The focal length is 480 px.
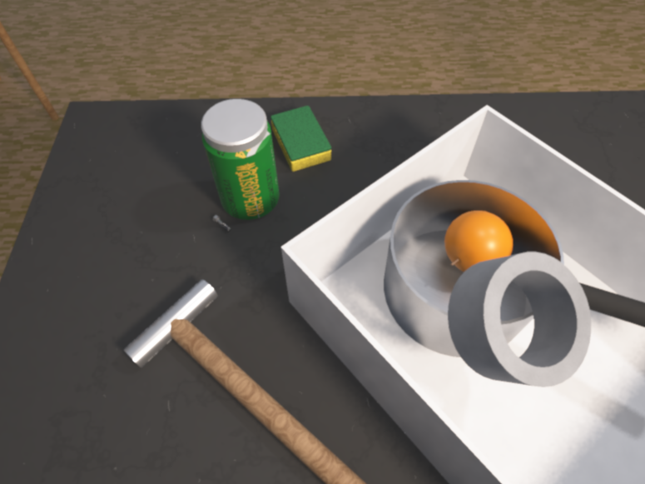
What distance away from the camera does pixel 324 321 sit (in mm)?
485

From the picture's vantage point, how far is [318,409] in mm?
493

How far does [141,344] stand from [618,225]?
51.4 centimetres

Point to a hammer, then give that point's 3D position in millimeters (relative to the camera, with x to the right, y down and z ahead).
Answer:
(240, 386), at (-82, 144, 481)

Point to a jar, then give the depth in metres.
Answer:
(241, 157), 0.519 metres

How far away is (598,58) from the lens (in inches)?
78.30

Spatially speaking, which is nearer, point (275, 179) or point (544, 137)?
point (275, 179)

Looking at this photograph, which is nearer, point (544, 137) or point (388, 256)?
point (388, 256)

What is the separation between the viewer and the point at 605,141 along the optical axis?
0.69 metres

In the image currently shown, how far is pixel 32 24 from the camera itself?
2.15 m

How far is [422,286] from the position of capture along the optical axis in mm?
560

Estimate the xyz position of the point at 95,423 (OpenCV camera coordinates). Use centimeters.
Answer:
(-23.0, 18.4, 48.7)

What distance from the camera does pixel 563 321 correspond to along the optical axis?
16.10 inches

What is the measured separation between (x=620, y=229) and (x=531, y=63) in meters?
1.72

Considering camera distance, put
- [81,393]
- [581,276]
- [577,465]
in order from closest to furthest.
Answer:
[577,465] < [81,393] < [581,276]

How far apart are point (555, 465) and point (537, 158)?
1.036ft

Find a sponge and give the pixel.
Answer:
(300, 138)

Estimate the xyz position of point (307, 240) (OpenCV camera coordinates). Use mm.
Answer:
(-15, -2, 474)

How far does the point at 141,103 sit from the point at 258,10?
1.68m

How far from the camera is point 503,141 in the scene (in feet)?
1.85
